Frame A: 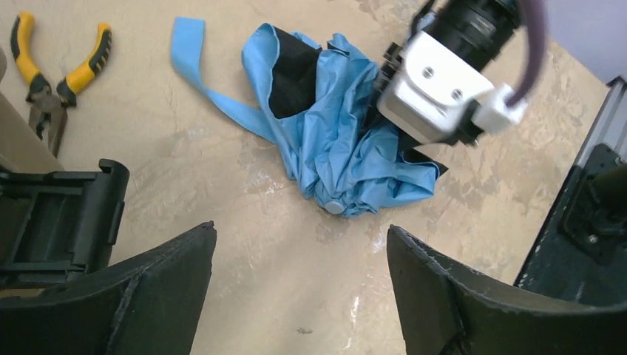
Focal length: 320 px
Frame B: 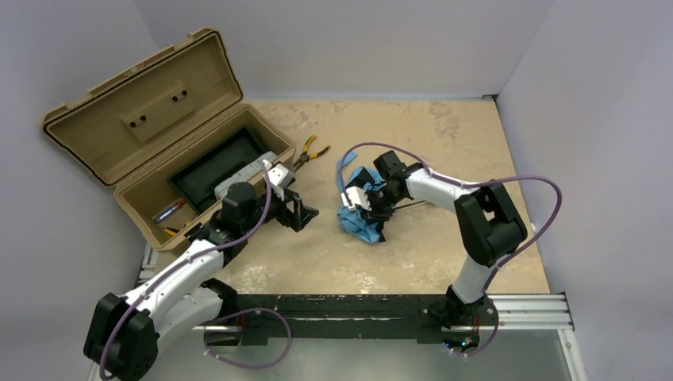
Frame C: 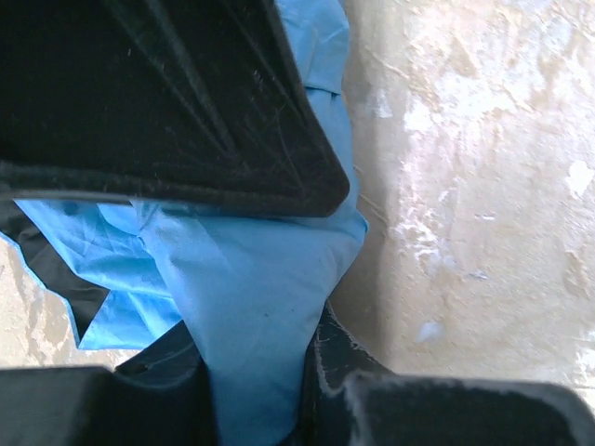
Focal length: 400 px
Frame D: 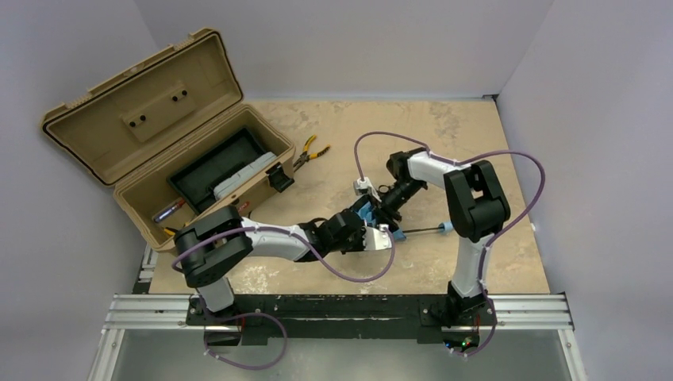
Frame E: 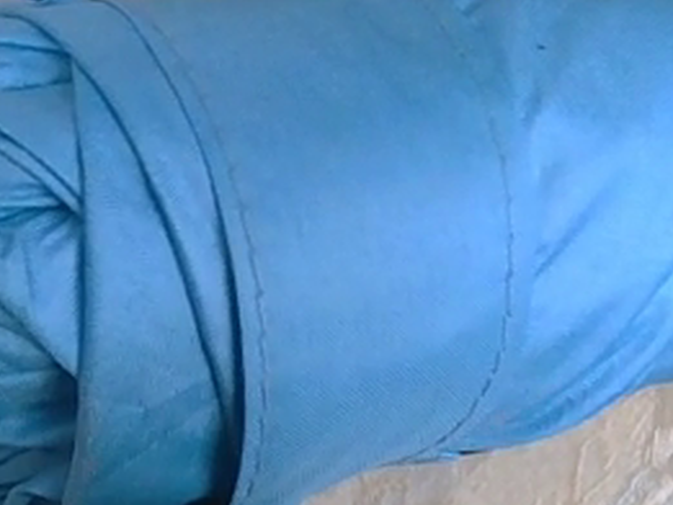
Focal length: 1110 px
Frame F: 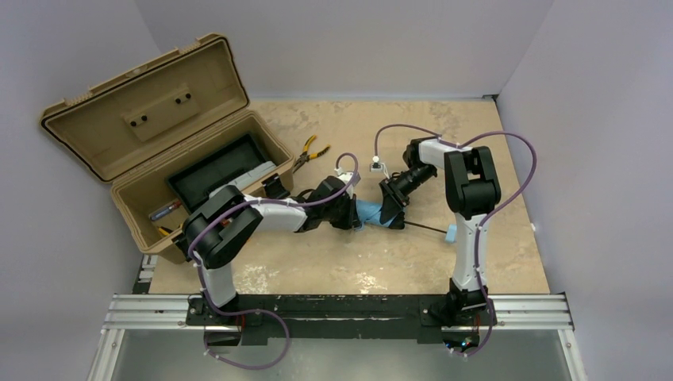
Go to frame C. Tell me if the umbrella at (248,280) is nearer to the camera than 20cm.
Yes
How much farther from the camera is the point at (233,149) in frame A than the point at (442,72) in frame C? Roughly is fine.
18cm
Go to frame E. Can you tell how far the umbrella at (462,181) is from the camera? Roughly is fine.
About 10cm
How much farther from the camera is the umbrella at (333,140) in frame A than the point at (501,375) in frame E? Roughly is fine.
18cm
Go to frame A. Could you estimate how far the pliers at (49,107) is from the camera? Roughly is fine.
About 27cm
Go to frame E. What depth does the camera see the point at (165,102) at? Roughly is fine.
About 9cm
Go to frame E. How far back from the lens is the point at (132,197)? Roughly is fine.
About 9cm
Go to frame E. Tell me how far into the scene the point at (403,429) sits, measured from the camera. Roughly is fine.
About 11cm
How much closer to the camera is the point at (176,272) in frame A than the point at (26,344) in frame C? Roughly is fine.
12cm
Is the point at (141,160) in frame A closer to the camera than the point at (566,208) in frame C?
No
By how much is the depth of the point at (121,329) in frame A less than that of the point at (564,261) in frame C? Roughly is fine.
5cm
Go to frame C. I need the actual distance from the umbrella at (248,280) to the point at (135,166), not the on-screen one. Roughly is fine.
About 4cm
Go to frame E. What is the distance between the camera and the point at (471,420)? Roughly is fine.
About 11cm
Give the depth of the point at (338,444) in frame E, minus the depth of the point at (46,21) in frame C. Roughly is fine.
4cm
